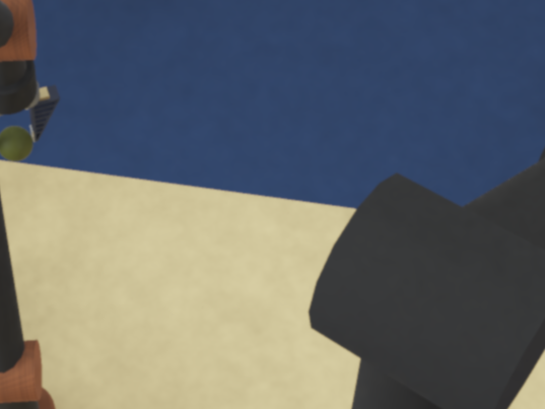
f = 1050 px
Prompt: Work out how far the ball at column 14, row 143 is from the camera's viewpoint.
Response: 126.2cm.

Prompt: Depth reading at the point at column 536, row 185?
Response: 61.6cm.

Prompt: I want the one farther from the camera, the point at column 526, row 402 or the point at column 511, row 356.
Response: The point at column 526, row 402.

Prompt: Tell me how far into the scene the point at column 11, row 397 sits, measured from the camera.
Response: 110.0cm.

Prompt: What's the 3D distance the point at column 536, row 185 to the ball at column 14, row 143?
Response: 79.7cm.

Prompt: Give the depth of the point at column 12, row 43 relative to the camera.
Response: 104.2cm.

Prompt: Range to the point at column 65, row 403?
Response: 123.6cm.

Prompt: Give the depth of the point at column 352, row 106 relative to the camera.
Response: 267.0cm.

